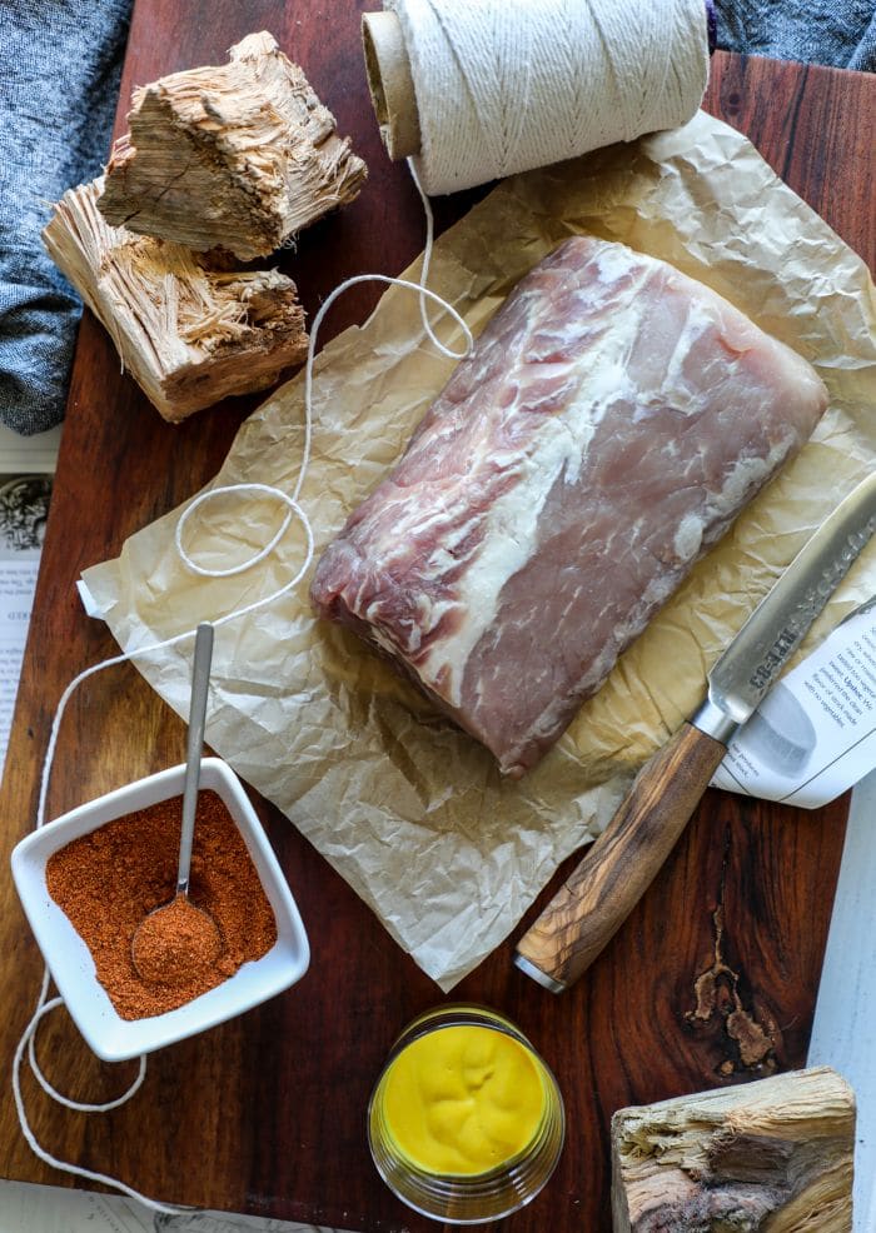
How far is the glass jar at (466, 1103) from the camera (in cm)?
38.1
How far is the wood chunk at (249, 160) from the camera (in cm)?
36.2
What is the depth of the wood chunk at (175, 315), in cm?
38.2
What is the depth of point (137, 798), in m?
0.374
